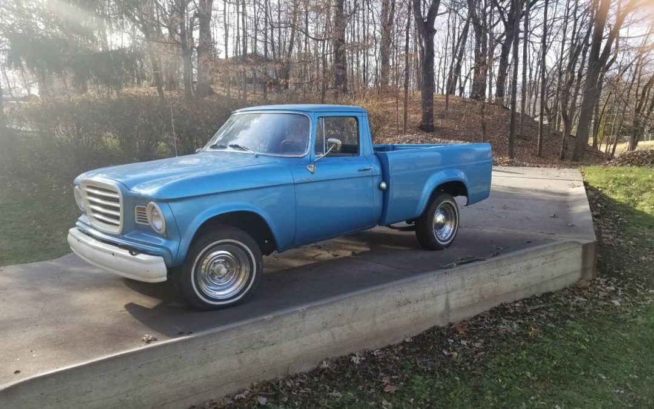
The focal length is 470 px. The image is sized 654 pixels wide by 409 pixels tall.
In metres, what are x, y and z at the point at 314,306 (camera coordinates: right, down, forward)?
(-0.11, 0.87, 4.02)

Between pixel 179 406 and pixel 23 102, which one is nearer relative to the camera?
pixel 179 406

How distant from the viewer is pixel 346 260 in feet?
19.2

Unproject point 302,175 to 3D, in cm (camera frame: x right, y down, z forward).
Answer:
(-24, -28, 461)

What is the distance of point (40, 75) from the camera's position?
12.1 metres

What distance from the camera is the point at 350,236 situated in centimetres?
709

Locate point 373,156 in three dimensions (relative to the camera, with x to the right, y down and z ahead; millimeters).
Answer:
(540, -557, 5418)

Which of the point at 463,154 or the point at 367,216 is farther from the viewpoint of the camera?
the point at 463,154

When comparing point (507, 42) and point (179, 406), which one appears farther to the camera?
point (507, 42)

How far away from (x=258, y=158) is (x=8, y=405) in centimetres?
276

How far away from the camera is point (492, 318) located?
5223 mm

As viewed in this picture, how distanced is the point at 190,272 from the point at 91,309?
1.17 metres

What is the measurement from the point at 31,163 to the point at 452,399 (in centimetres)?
1001

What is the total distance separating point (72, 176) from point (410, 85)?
97.4 feet

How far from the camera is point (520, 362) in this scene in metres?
4.38

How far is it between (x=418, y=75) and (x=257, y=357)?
3886 centimetres

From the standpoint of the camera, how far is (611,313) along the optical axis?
216 inches

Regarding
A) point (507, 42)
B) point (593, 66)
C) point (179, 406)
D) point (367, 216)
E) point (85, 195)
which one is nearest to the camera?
point (179, 406)

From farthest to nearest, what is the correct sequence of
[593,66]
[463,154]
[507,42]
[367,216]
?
[507,42]
[593,66]
[463,154]
[367,216]

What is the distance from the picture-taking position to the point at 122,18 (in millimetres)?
13734

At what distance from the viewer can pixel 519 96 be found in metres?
34.7

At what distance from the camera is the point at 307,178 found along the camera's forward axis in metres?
4.64

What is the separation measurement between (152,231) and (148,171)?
64 centimetres
